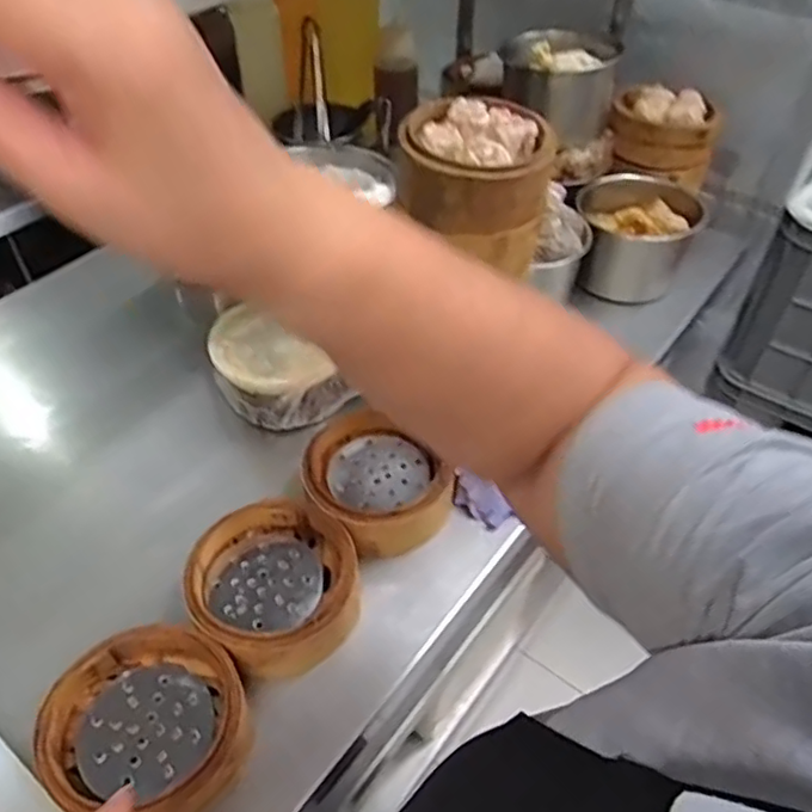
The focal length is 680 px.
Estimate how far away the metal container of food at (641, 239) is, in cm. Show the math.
Endpoints: (641, 174), (641, 305)
Actual size ≈ 17.6 cm
Size in pixels = 305 − 174 = 131 px
Depth = focal length × actual size ÷ size in pixels = 680 × 17.6 ÷ 131 = 91.4 cm
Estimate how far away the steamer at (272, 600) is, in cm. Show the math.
Endpoints: (273, 499), (273, 681)
Actual size ≈ 15.7 cm
Size in pixels = 681 − 499 = 182 px
Depth = focal length × actual size ÷ size in pixels = 680 × 15.7 ÷ 182 = 58.7 cm
